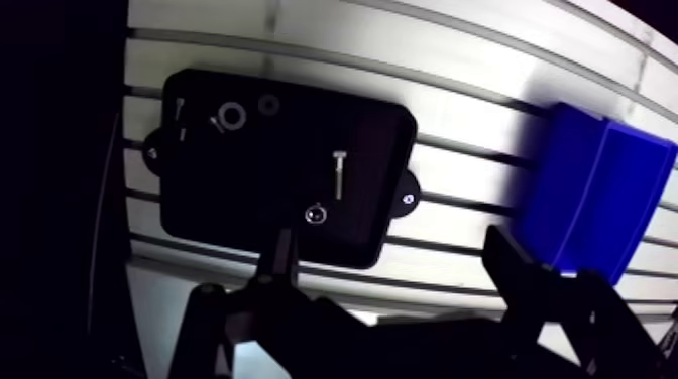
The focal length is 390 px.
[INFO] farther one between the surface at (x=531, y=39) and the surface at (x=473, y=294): the surface at (x=473, y=294)
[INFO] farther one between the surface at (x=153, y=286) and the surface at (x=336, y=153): the surface at (x=153, y=286)
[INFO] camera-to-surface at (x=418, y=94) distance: 30 centimetres
